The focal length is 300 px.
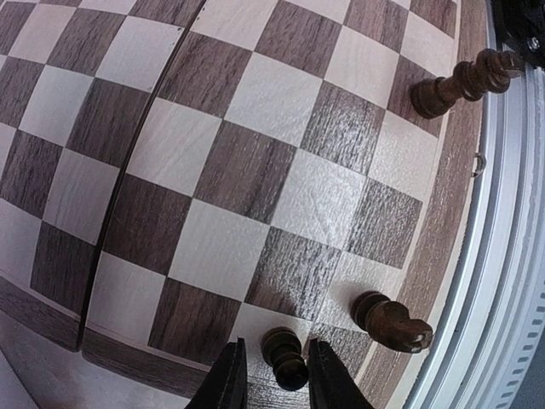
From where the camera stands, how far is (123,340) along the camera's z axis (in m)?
0.101

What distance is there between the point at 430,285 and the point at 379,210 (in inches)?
1.79

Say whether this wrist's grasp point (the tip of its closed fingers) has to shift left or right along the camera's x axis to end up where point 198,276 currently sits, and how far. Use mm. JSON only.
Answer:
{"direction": "left", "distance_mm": 29}

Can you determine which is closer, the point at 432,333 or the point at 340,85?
the point at 432,333

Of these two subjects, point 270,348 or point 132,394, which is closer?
point 270,348

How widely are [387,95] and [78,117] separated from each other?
0.128 meters

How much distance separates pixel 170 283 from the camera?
10.4 cm

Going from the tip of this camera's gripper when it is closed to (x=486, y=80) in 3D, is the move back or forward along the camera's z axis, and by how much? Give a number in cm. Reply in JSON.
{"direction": "back", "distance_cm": 1.7}

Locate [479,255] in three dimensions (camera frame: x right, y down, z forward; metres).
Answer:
(0.127, 0.031, 0.154)

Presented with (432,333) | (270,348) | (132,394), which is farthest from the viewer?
(132,394)

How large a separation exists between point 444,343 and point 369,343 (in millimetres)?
77

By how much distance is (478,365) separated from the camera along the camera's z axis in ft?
0.511

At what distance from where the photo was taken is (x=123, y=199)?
0.102 m

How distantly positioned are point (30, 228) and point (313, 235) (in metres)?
0.117

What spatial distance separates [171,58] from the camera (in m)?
0.104

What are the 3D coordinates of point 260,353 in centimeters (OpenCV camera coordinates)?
(-0.5, 5.9, 11.0)

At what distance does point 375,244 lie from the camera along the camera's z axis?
0.382 ft

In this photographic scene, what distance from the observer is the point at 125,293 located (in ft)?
0.334

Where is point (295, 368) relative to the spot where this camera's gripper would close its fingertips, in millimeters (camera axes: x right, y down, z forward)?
(6, 2, -7)

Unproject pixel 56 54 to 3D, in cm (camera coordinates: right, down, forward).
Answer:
(-9.5, -6.5, 9.6)

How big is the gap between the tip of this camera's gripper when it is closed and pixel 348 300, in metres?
0.038

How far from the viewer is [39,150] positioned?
0.096 meters

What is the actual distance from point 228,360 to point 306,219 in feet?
0.188

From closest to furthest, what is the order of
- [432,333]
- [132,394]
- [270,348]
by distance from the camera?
[432,333] → [270,348] → [132,394]

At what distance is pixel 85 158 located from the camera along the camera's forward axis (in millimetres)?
99

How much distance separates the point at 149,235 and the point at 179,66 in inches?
2.57
